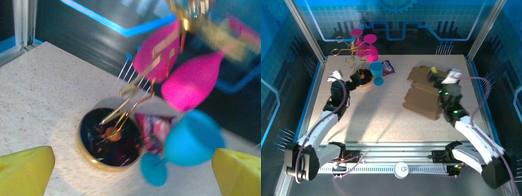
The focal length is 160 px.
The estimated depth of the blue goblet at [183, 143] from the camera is 9.9 inches.
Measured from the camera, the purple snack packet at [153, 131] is 16.3 inches away.
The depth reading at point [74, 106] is 15.2 inches.
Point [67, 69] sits 18.2 inches from the camera.
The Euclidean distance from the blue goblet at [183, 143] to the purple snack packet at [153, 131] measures 6.5 inches.
